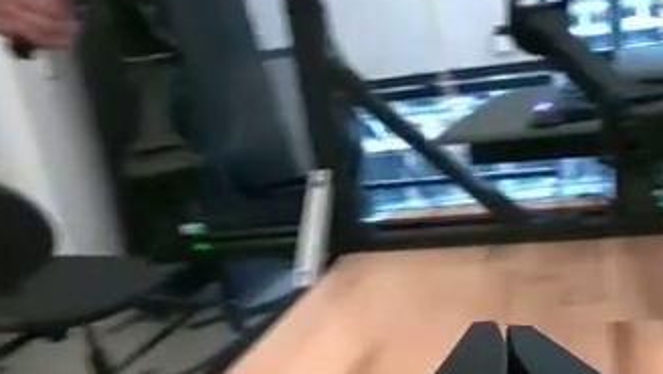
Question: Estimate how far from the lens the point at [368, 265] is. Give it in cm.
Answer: 79.0

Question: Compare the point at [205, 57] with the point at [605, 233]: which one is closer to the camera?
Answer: point at [605, 233]

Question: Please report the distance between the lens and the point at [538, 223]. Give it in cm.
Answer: 76.0

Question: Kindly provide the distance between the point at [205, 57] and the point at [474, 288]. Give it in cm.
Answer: 210.1

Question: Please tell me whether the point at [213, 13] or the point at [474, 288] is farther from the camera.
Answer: point at [213, 13]

